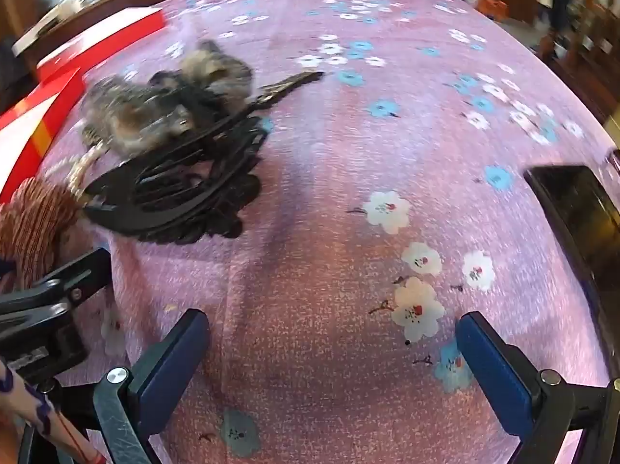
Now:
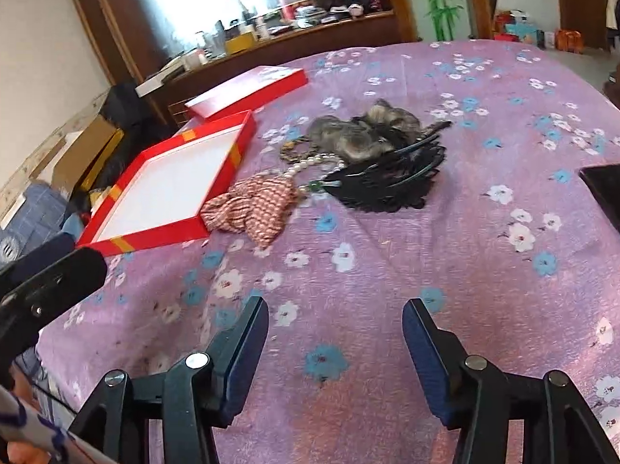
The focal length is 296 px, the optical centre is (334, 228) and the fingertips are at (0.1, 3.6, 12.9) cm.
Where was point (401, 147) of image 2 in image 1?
[205, 125]
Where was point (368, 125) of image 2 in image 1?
[176, 84]
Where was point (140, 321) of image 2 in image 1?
out of view
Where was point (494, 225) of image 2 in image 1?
[367, 284]
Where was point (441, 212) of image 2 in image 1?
[268, 250]
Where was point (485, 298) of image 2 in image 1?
[334, 443]
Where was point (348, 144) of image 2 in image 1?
[121, 123]
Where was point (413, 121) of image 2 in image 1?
[242, 74]
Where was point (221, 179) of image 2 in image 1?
[14, 177]
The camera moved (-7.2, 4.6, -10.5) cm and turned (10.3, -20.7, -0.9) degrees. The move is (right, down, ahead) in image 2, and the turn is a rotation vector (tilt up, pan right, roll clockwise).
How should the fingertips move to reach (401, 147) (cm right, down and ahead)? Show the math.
In image 1: (205, 125)
Lens distortion: too large to triangulate
Depth ≈ 25.7 cm
Right of the camera ≈ 6.0 cm
Down from the camera ≈ -7.3 cm
From the fingertips = (right, down, depth) − fingertips = (6.0, -7.3, 25.7) − (0.1, 3.6, 12.9) = (5.9, -10.9, 12.8) cm
Between the fingers? no
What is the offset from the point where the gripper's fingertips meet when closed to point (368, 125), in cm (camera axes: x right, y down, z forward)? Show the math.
In image 1: (176, 84)
Lens distortion: too large to triangulate
Depth ≈ 29.1 cm
Right of the camera ≈ 3.5 cm
Down from the camera ≈ -10.7 cm
From the fingertips = (right, down, depth) − fingertips = (3.5, -10.7, 29.1) − (0.1, 3.6, 12.9) = (3.4, -14.3, 16.2) cm
Between the fingers? no
